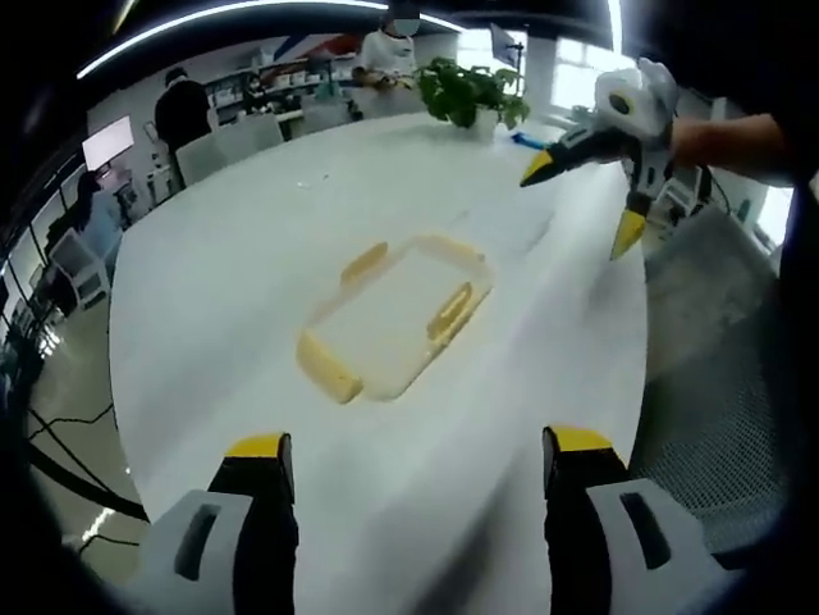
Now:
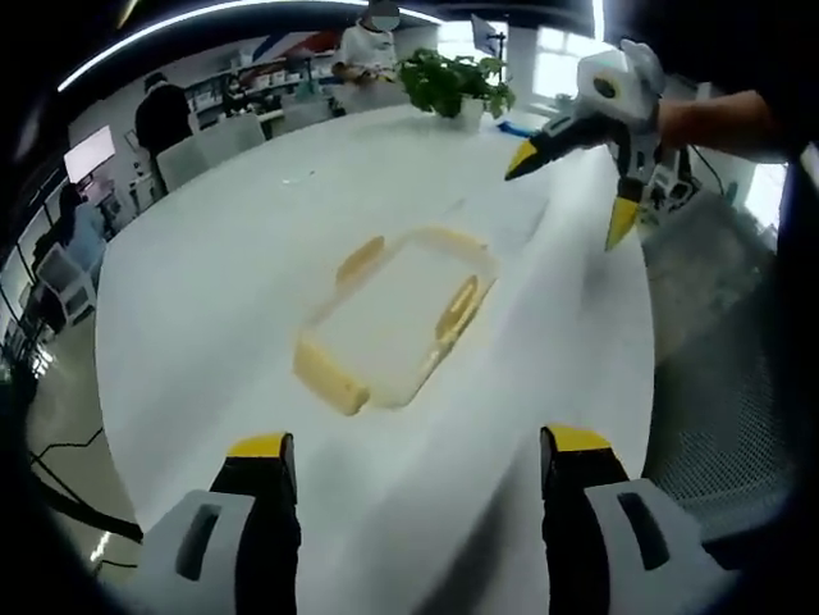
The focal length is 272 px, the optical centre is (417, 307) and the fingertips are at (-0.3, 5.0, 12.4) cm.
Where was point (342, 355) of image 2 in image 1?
[341, 350]
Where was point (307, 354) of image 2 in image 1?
[309, 348]
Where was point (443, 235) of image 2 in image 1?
[443, 244]
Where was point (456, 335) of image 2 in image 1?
[448, 338]
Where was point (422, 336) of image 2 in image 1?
[416, 337]
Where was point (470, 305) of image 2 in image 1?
[463, 311]
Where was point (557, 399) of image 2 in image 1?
[546, 404]
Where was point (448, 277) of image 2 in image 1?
[445, 284]
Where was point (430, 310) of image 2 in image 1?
[423, 314]
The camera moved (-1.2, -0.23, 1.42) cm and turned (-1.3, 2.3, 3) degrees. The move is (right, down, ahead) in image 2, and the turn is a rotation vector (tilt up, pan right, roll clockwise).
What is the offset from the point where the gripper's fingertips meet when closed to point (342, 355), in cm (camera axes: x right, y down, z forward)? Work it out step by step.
Same point in image 1: (341, 350)
Lens distortion: small
Without the rotation = (341, 350) rotated by (1.3, -2.3, -3) degrees = (332, 348)
Shift in x = 332 − 342 = -10 px
Pixels from centre = 332 − 417 = -85 px
Depth = (focal length × move right − pixels from centre × move ahead) / shift = (272 × (-1.2) − (-85) × 1.42) / (-10) = (-326.4 − (-120.7)) / (-10) = -205.7 / (-10) = 20.6 cm
Right of the camera ≈ -5.9 cm
Down from the camera ≈ 3.7 cm
From the fingertips = (right, down, depth) − fingertips = (-5.9, 3.7, 20.6) − (-0.3, 5.0, 12.4) = (-5.6, -1.3, 8.2) cm
Between the fingers? no
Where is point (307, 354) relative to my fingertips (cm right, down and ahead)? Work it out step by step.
Same point in image 1: (309, 348)
Lens distortion: small
Without the rotation = (309, 348) rotated by (1.3, -2.3, -3) degrees = (299, 348)
Shift in x = 299 − 307 = -8 px, too small to triangulate
Depth ≈ 18.2 cm
Right of the camera ≈ -7.9 cm
Down from the camera ≈ 3.3 cm
From the fingertips = (right, down, depth) − fingertips = (-7.9, 3.3, 18.2) − (-0.3, 5.0, 12.4) = (-7.6, -1.7, 5.8) cm
Between the fingers? no
